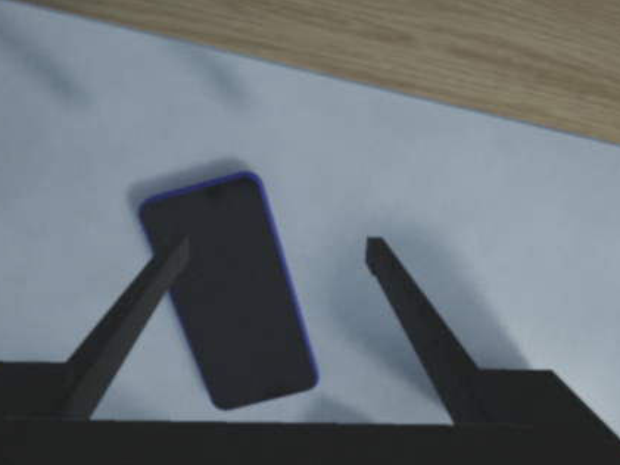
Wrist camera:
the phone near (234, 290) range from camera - 221 millimetres
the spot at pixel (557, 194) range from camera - 229 millimetres
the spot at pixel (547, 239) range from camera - 239 millimetres
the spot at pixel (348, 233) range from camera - 224 millimetres
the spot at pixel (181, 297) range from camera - 220 millimetres
